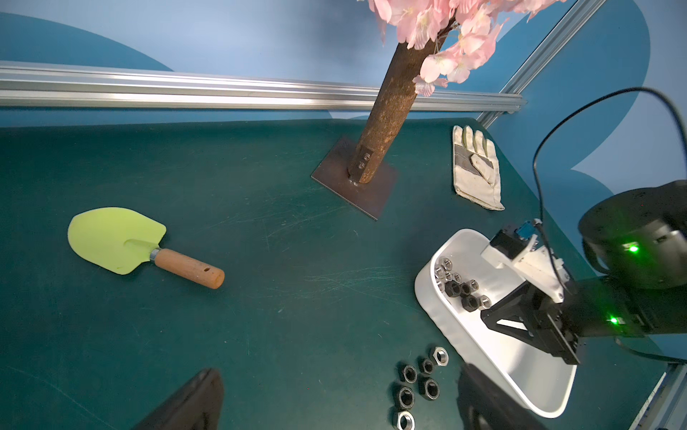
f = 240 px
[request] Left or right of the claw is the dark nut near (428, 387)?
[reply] Right.
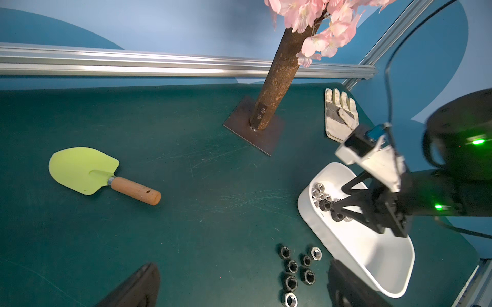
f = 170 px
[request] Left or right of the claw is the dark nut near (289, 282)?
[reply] Right.
